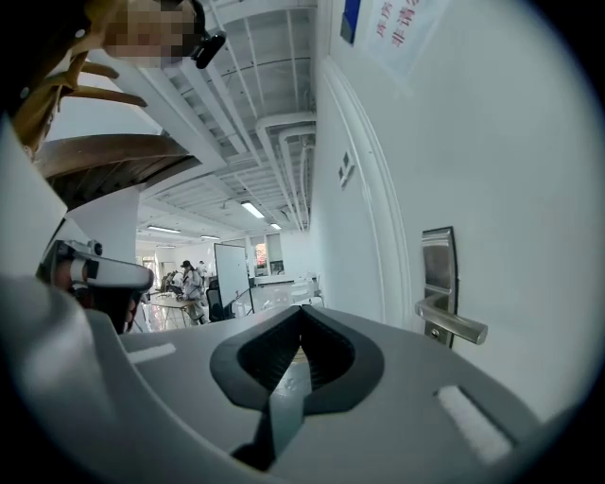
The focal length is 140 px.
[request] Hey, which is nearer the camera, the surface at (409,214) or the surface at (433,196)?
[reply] The surface at (433,196) is closer to the camera.
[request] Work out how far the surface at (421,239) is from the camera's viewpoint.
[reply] Roughly 24.2 centimeters from the viewpoint.
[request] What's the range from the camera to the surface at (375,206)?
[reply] Estimated at 38.6 centimeters.
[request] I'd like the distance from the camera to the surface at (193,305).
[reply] The camera is 234.0 centimeters from the surface at (193,305).
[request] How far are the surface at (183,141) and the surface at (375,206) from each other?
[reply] It comes to 173.4 centimeters.
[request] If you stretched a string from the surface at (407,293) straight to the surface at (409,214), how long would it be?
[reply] Estimated: 18.7 centimeters.
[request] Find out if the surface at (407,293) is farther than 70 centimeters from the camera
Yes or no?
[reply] no
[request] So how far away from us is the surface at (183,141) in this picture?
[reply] 100.2 centimeters from the camera.
